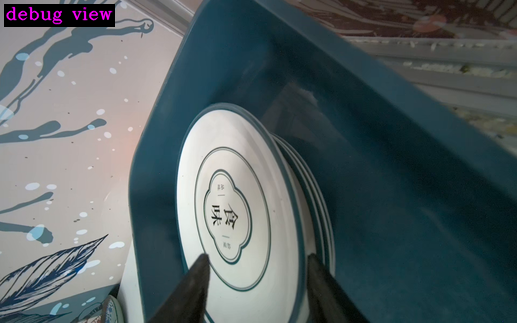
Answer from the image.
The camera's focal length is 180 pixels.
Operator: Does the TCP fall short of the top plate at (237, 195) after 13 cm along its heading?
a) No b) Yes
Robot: a
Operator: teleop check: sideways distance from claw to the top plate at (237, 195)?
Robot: Left 1.5 cm.
